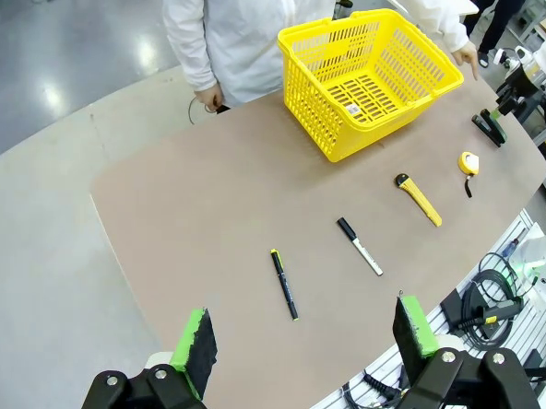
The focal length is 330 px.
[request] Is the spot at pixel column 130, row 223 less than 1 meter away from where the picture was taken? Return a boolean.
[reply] True
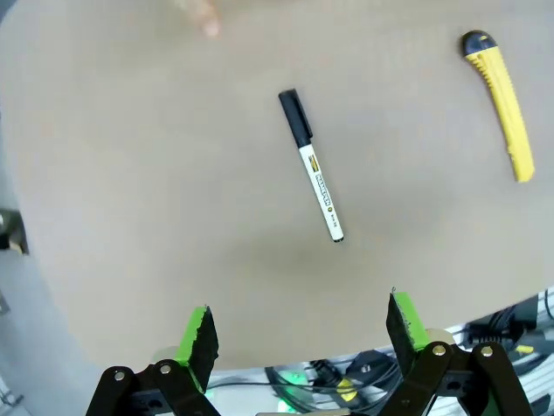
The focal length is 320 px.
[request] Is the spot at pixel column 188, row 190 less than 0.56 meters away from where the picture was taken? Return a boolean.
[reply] True
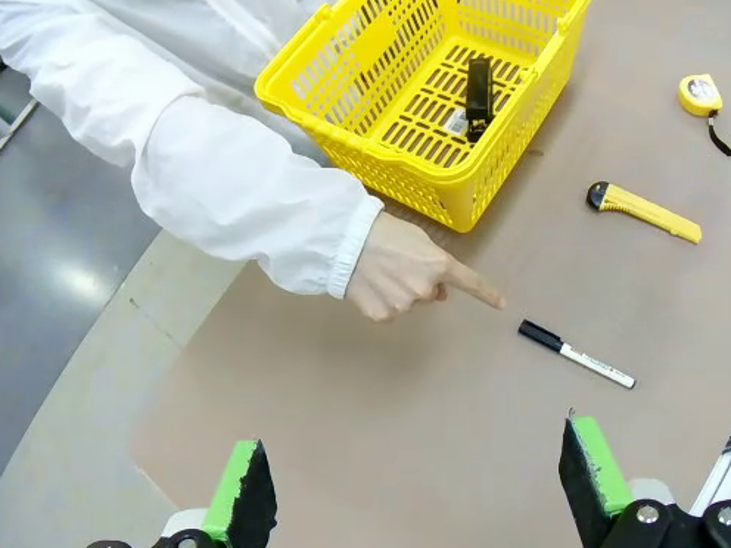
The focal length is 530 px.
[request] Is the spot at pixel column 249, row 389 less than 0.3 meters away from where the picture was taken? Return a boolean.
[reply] False
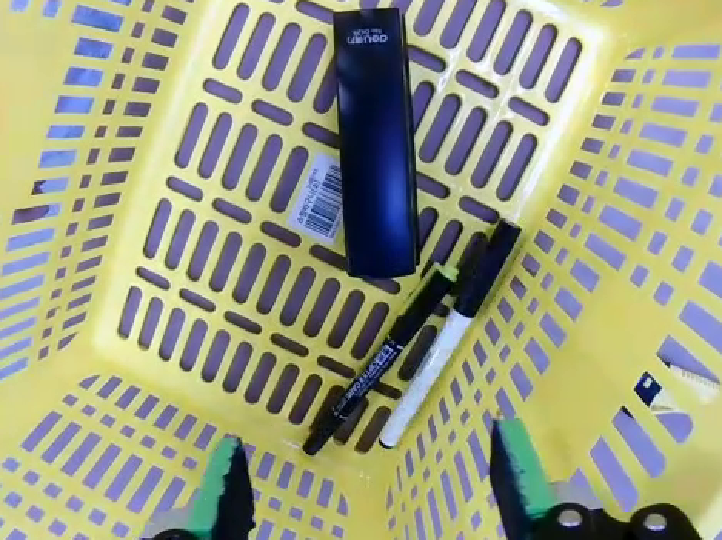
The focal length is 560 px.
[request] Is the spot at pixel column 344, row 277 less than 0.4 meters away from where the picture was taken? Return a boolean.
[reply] True
